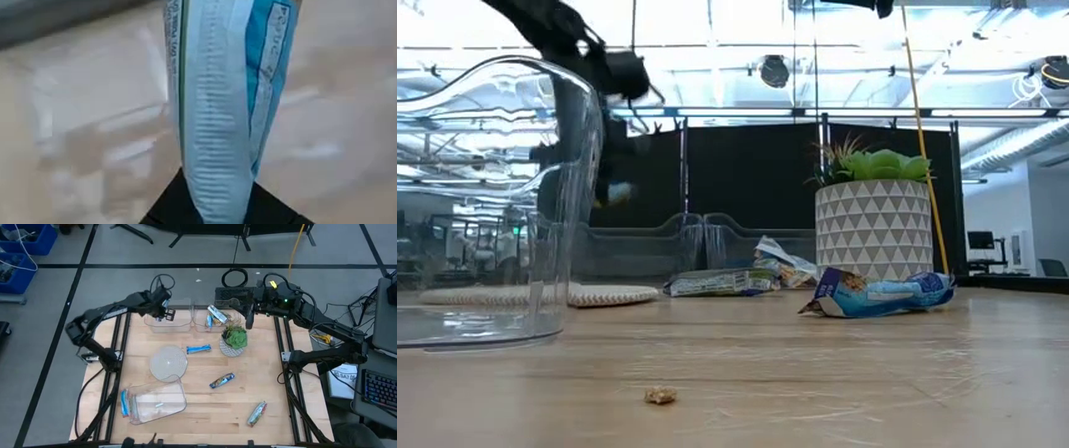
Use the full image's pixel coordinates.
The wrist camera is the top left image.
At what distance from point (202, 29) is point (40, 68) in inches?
7.79

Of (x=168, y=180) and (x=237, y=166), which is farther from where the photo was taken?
(x=168, y=180)

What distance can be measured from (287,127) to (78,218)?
0.471 feet

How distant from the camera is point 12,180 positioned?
235mm

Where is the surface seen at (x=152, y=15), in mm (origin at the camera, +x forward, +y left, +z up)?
(250, 31, 63)

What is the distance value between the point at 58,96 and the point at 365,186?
0.665 ft

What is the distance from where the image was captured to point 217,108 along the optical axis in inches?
2.94

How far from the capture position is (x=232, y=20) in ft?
0.243

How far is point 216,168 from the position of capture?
0.075m

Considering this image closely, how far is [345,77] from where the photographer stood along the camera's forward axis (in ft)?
0.832

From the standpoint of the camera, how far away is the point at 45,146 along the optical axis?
23.8cm

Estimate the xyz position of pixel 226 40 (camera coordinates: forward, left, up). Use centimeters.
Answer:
(7.4, -0.5, 1.4)

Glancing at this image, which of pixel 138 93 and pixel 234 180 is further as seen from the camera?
pixel 138 93

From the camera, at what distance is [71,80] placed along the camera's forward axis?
0.243 meters

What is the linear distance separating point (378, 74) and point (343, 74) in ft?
0.075

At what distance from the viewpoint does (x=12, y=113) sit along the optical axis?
23.9 cm
